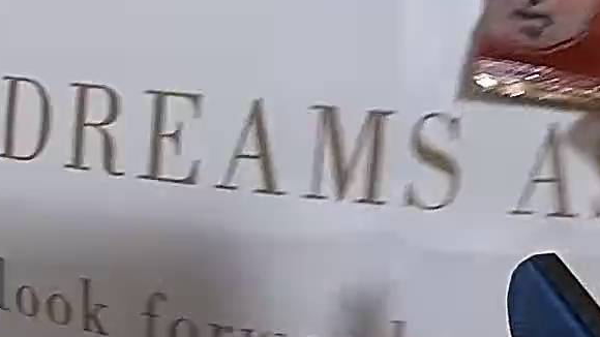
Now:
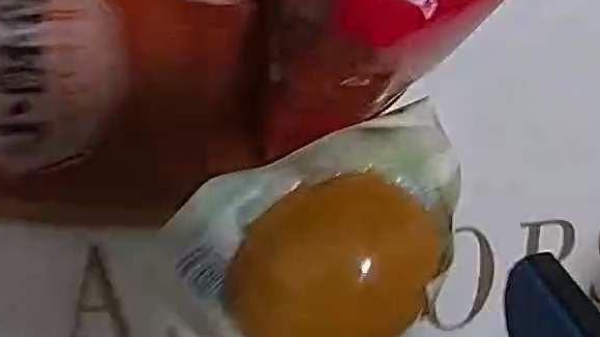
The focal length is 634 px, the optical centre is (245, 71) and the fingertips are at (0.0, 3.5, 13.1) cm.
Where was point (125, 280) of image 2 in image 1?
[569, 158]
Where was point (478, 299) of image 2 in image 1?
out of view
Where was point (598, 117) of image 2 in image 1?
out of view
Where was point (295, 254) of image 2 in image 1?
out of view
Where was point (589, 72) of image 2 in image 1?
out of view
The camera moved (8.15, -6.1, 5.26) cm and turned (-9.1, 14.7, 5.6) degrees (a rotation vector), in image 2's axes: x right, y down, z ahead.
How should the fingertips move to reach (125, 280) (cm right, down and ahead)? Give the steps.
Match in image 1: (569, 158)
Lens distortion: too large to triangulate
Depth ≈ 14.3 cm
Right of the camera ≈ -2.9 cm
Down from the camera ≈ 5.0 cm
From the fingertips = (right, down, depth) - fingertips = (-2.9, 5.0, 14.3) - (0.0, 3.5, 13.1) = (-2.9, 1.5, 1.2) cm
Between the fingers? maybe
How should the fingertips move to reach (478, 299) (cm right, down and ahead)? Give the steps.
Match in image 1: out of view, so can't triangulate
Depth ≈ 15.2 cm
Right of the camera ≈ 6.1 cm
Down from the camera ≈ 6.0 cm
From the fingertips = (right, down, depth) - fingertips = (6.1, 6.0, 15.2) - (0.0, 3.5, 13.1) = (6.1, 2.5, 2.1) cm
Between the fingers? no
